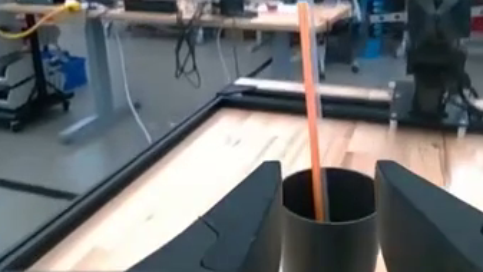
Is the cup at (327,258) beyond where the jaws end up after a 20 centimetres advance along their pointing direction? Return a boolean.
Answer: False
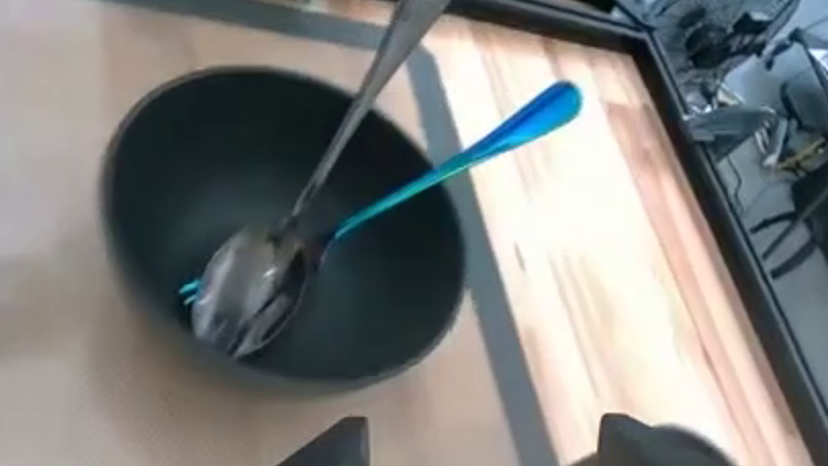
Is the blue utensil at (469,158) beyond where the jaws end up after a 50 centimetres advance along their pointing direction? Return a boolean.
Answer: False
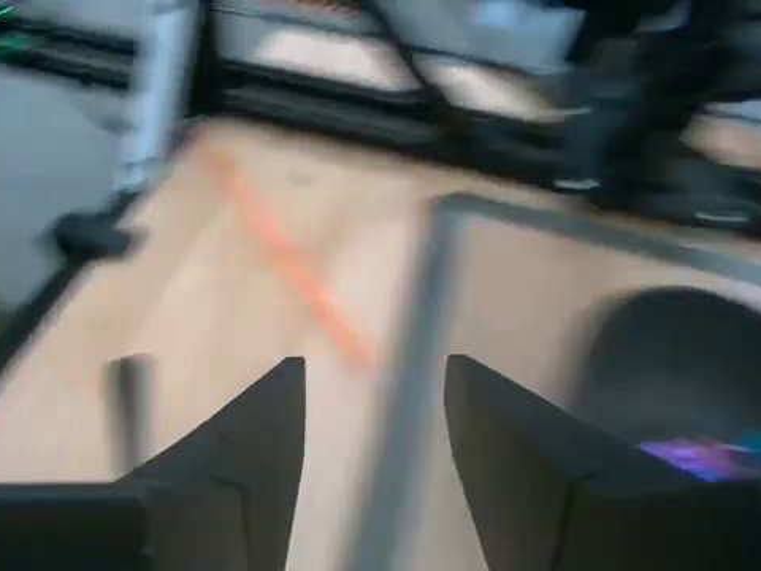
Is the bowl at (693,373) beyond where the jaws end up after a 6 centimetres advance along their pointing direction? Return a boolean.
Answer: True
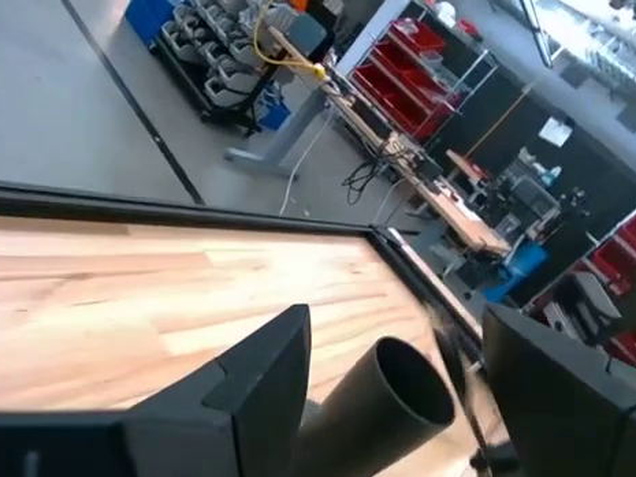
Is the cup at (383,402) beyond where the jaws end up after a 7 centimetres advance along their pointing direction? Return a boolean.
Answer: True
